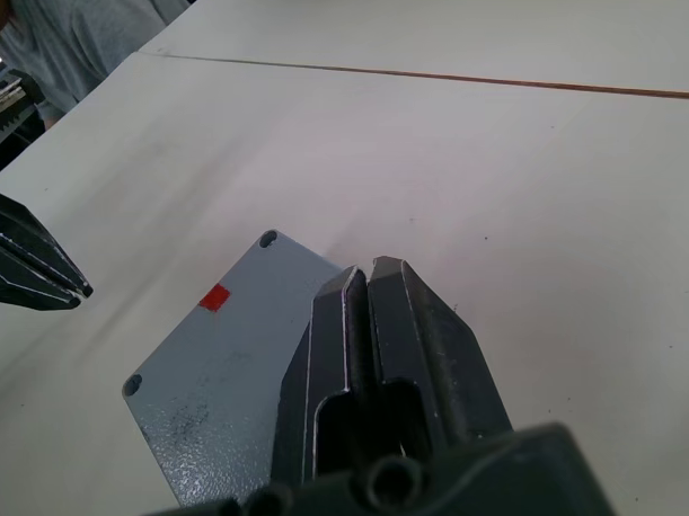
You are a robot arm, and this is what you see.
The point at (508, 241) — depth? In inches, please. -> about 7.0in
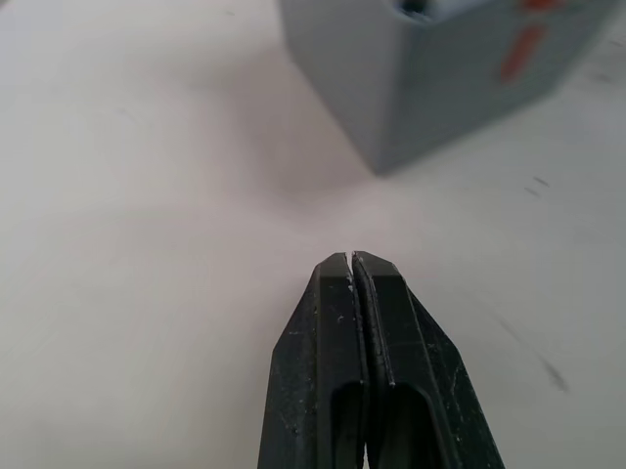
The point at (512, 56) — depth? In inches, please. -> about 3.8in
